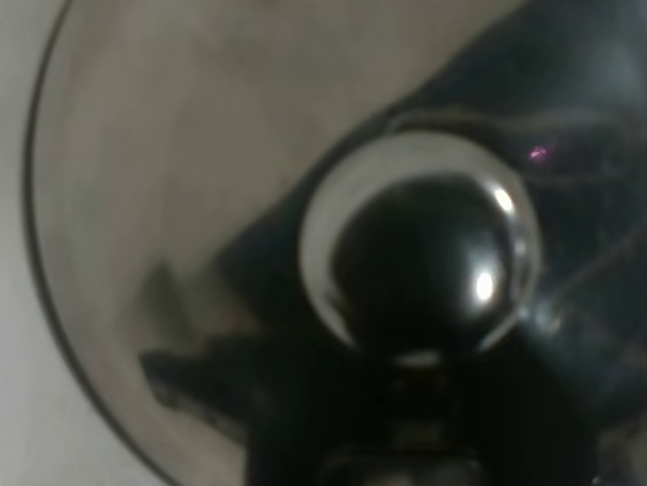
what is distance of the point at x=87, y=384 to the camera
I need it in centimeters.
18.2
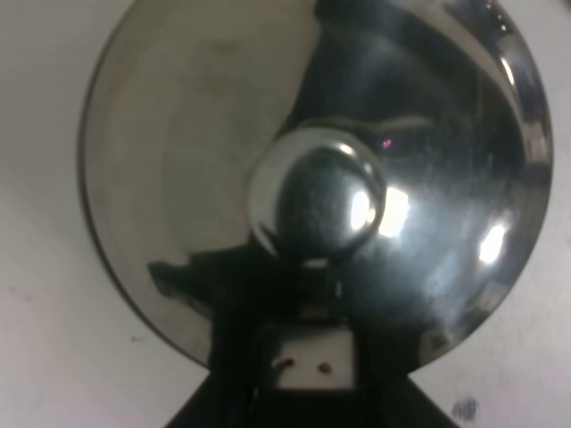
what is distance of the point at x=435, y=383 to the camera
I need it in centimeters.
19.2
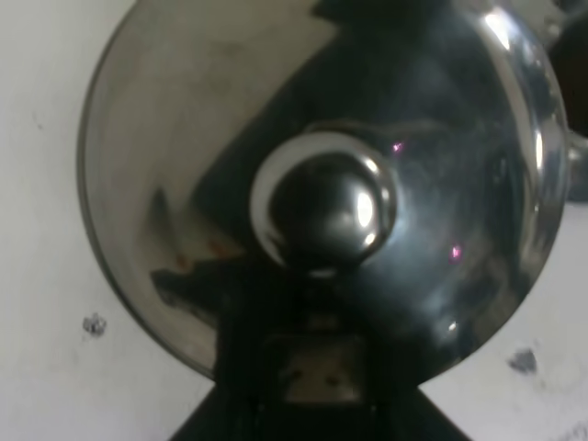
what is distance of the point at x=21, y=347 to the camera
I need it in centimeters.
26.8
